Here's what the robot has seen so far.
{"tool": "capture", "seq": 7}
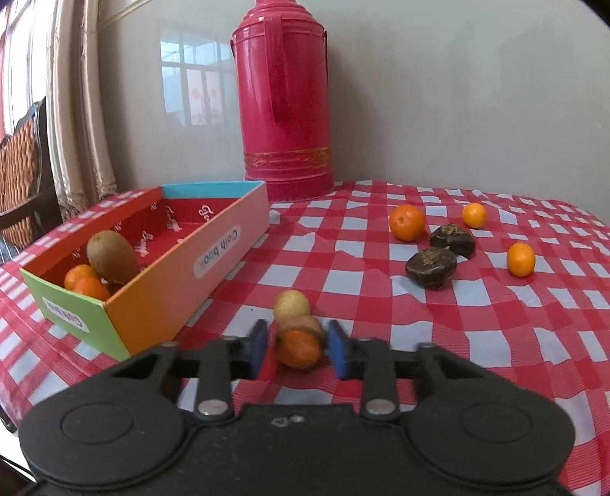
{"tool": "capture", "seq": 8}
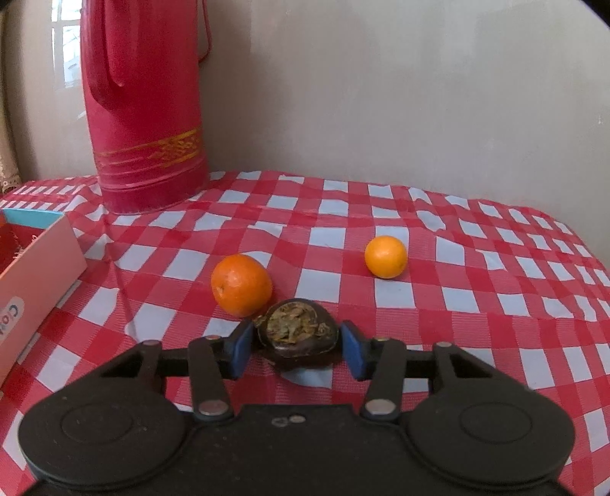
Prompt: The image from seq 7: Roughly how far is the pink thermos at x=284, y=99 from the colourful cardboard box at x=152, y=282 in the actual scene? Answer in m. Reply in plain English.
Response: From the pink thermos at x=284, y=99 to the colourful cardboard box at x=152, y=282 it is 0.303 m.

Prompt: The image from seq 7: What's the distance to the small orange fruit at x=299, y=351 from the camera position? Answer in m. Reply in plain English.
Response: The distance from the camera to the small orange fruit at x=299, y=351 is 0.139 m.

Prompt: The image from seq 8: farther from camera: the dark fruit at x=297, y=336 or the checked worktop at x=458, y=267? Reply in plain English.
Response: For the dark fruit at x=297, y=336 versus the checked worktop at x=458, y=267, the deeper object is the checked worktop.

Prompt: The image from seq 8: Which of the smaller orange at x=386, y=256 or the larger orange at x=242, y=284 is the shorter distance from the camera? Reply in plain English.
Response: The smaller orange at x=386, y=256 and the larger orange at x=242, y=284 differ in depth, and the closer of them is the larger orange.

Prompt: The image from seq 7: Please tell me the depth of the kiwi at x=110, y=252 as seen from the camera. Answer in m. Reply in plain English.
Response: The kiwi at x=110, y=252 appears at a camera distance of 0.214 m.

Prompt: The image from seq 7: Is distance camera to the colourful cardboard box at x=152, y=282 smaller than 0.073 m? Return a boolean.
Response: false

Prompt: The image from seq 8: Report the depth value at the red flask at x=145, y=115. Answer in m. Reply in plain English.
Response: The camera sees the red flask at x=145, y=115 at a depth of 0.229 m.

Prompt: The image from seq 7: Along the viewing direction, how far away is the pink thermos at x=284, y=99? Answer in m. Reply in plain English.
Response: From where the picture was taken, the pink thermos at x=284, y=99 is about 0.342 m away.

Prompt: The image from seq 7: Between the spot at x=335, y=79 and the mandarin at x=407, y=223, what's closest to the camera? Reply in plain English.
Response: Measured from the camera, the closer of the spot at x=335, y=79 and the mandarin at x=407, y=223 is the mandarin at x=407, y=223.

